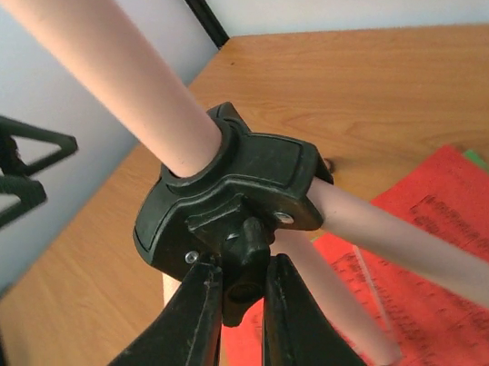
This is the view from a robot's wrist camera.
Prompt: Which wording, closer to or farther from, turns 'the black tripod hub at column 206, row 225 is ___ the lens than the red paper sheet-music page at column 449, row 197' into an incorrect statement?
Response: farther from

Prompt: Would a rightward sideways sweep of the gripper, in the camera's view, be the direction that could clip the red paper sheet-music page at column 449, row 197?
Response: yes

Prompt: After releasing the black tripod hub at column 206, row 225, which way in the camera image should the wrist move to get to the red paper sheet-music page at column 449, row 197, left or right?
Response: right

